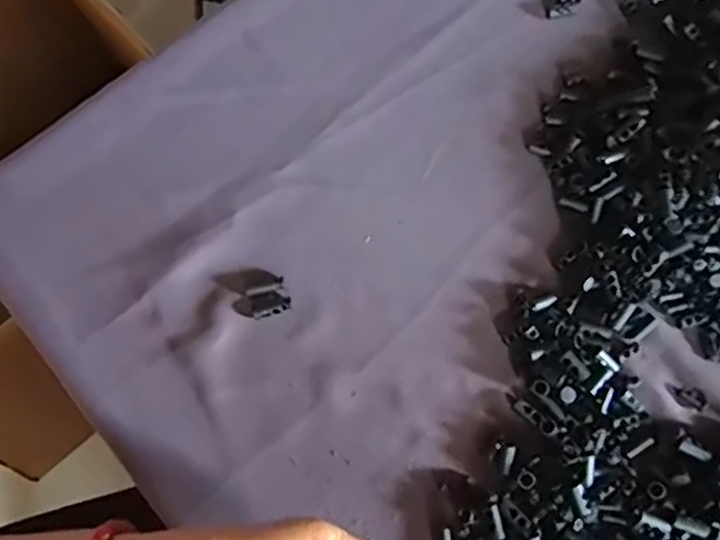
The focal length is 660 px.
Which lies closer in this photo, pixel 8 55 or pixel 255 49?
pixel 255 49

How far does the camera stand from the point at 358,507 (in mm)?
373

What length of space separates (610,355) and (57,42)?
0.774 m

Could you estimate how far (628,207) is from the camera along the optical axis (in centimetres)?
38.9

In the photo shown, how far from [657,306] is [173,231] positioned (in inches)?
11.79

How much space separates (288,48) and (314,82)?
30 millimetres

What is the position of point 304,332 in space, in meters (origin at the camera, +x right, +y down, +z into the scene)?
(-0.033, 0.038, 0.394)

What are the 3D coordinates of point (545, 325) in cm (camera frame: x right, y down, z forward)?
(10.8, 3.2, 38.3)

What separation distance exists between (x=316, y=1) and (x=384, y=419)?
0.924 ft

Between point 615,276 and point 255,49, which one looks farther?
point 255,49

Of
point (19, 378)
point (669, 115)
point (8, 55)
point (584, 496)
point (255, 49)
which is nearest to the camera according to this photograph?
point (584, 496)

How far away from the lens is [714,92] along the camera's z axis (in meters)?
0.394

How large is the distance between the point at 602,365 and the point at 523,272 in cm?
7.1

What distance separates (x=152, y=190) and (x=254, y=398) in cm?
14.6

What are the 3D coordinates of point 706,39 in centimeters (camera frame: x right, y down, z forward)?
(21.9, -14.5, 41.5)

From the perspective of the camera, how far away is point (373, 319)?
396 millimetres

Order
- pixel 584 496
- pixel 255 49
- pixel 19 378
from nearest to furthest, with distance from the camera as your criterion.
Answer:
1. pixel 584 496
2. pixel 255 49
3. pixel 19 378

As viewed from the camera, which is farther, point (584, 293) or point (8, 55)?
point (8, 55)

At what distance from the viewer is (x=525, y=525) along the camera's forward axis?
35.4 centimetres

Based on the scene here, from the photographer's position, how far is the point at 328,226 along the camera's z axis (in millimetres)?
414

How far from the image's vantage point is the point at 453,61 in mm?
441

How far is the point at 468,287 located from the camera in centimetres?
40.1

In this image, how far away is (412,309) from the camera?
39.7 cm
